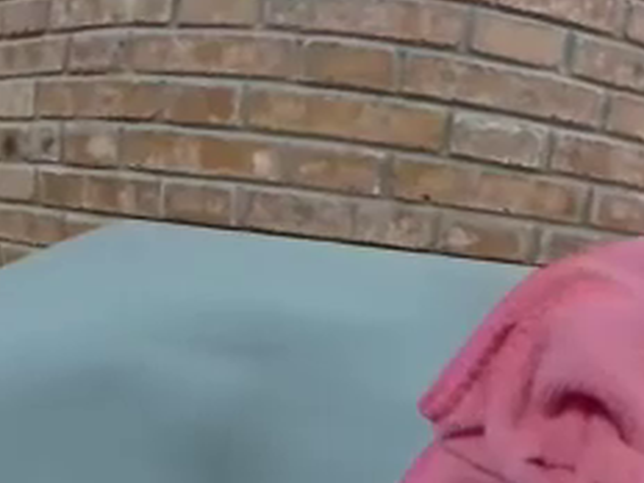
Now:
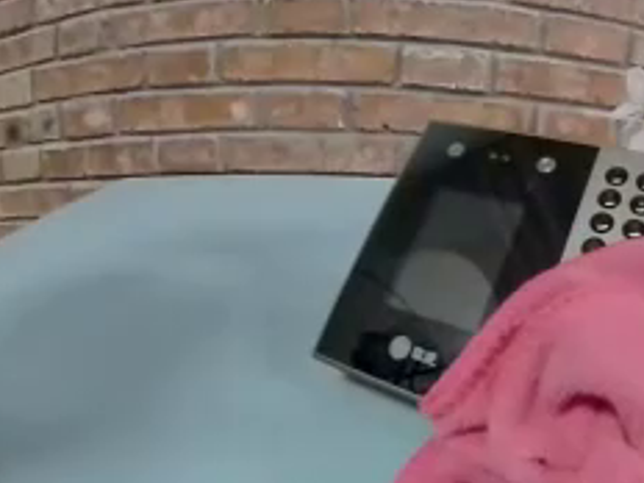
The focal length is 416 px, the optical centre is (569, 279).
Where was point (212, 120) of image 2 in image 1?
[230, 168]
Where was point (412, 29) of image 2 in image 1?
[466, 94]
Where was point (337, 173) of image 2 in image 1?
[366, 243]
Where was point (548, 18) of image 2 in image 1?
[611, 95]
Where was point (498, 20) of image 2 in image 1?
[559, 94]
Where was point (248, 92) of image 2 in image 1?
[274, 143]
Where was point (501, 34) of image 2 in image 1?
[561, 109]
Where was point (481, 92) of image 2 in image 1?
[535, 170]
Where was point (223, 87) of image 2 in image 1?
[246, 133]
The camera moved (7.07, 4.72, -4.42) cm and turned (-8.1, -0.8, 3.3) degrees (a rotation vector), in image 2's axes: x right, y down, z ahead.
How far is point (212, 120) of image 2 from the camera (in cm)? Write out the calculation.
Match in image 1: (230, 168)
Lens distortion: too large to triangulate
Estimated depth ≈ 42.8 cm
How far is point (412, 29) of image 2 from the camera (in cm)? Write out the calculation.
Match in image 1: (466, 94)
Lens distortion: too large to triangulate
Estimated depth ≈ 45.2 cm
